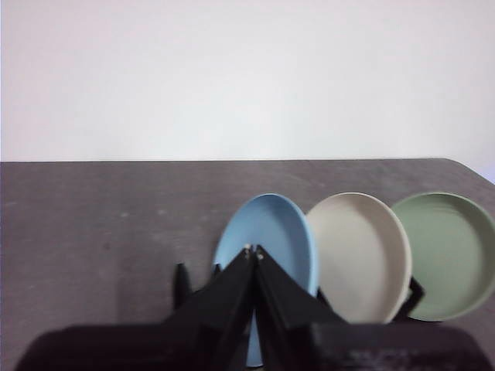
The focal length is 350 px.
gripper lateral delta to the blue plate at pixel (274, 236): 2.8 centimeters right
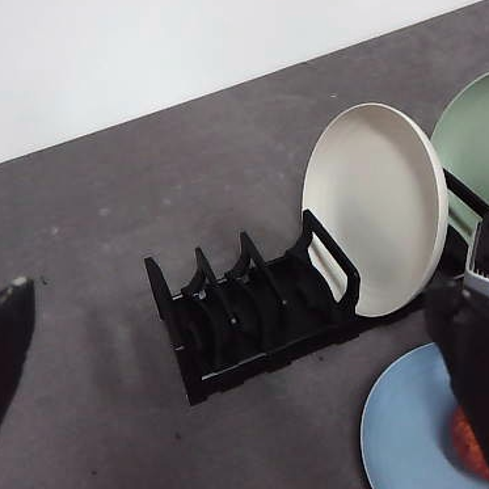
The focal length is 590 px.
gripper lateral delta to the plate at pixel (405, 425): 2.4 centimeters right
